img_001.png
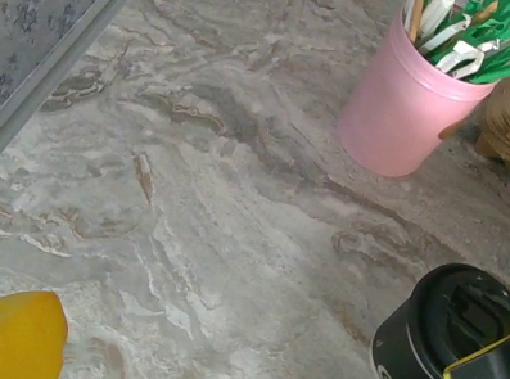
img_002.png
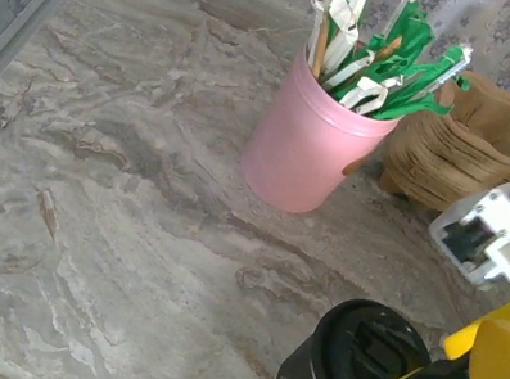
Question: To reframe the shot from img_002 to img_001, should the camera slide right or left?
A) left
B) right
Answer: A

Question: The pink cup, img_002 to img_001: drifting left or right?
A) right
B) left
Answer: A

